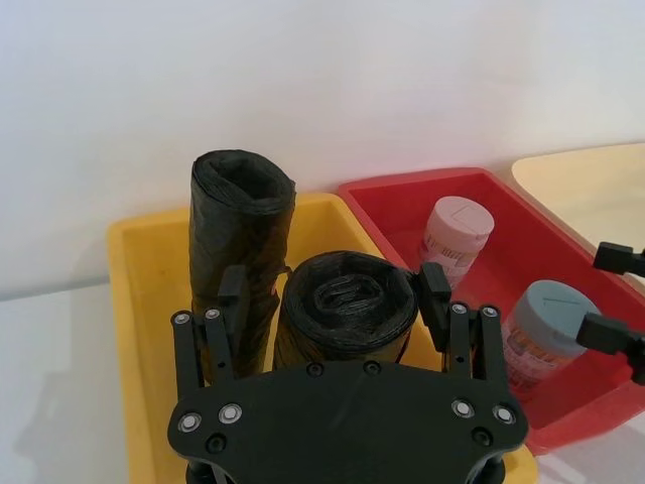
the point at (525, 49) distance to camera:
36 centimetres
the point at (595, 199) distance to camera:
58 centimetres
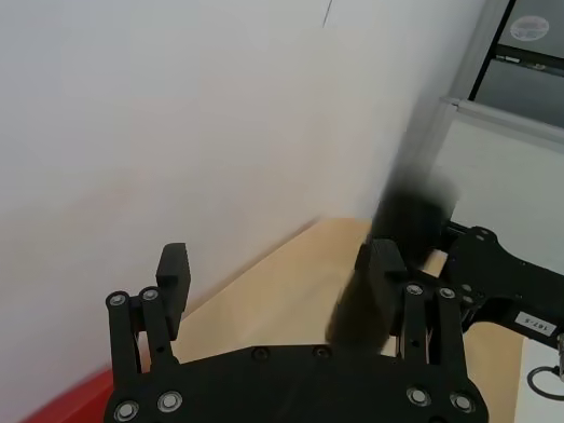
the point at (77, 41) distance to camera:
19 centimetres
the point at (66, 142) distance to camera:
21 centimetres
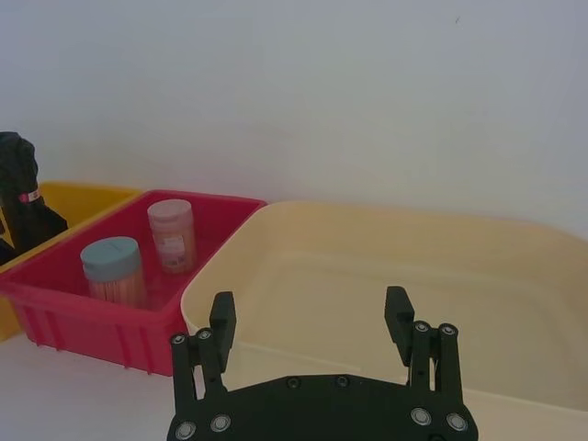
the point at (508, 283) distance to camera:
41 centimetres
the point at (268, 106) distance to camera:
44 centimetres
